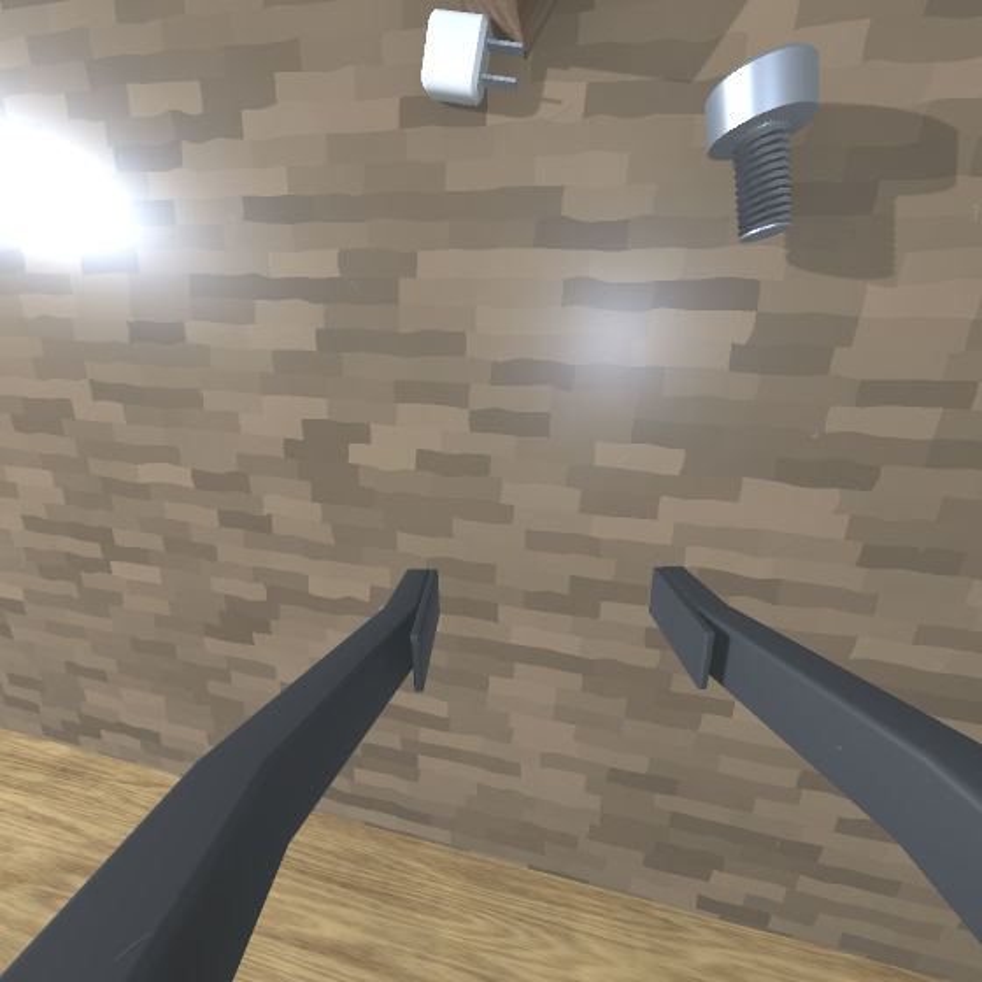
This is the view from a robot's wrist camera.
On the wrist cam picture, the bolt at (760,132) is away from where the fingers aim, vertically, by 15.3 centimetres up.
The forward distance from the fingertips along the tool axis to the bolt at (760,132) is 8.5 centimetres.
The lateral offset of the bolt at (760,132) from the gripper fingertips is 8.9 centimetres right.
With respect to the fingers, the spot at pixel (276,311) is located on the left.
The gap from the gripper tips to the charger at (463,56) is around 23.2 centimetres.
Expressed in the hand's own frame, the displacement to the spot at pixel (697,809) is 12.0 centimetres right, 21.7 centimetres down and 9.8 centimetres forward.
